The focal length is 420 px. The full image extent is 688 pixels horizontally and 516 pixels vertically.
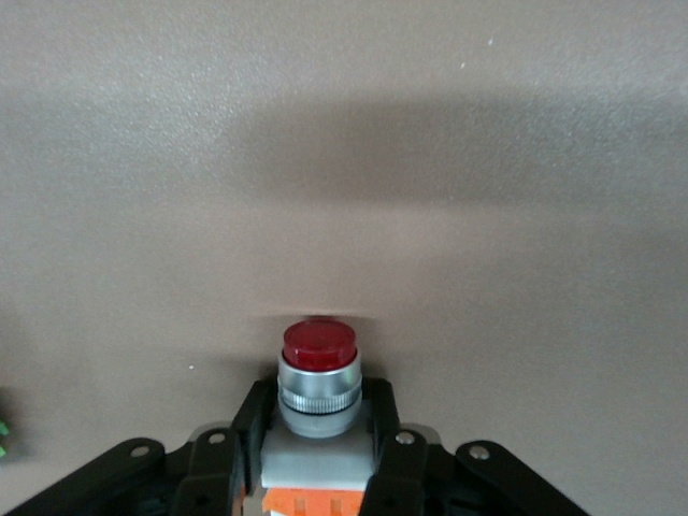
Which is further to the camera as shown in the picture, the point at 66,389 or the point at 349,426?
the point at 66,389

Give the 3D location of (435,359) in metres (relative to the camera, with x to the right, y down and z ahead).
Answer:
(0.033, 0.036, 0.153)

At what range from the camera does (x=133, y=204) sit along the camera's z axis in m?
0.137

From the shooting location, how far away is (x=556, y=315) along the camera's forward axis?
14.8 centimetres

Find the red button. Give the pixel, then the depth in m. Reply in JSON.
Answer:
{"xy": [318, 380], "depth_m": 0.127}

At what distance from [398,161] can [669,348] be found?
0.122 m

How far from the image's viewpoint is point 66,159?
0.132 metres

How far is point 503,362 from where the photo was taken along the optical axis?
0.504ft

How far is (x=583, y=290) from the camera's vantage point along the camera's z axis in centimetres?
14.5

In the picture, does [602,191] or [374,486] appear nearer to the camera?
[374,486]

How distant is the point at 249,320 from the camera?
14.9cm

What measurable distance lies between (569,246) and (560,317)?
2.6cm

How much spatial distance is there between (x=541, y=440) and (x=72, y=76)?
0.208 m

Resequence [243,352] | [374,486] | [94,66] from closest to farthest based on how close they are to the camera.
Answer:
[374,486] → [94,66] → [243,352]

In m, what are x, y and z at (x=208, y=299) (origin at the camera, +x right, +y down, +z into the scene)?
(-0.049, 0.013, 0.147)

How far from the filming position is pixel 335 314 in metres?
0.148

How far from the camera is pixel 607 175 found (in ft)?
0.435

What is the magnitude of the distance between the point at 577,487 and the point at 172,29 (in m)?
0.224
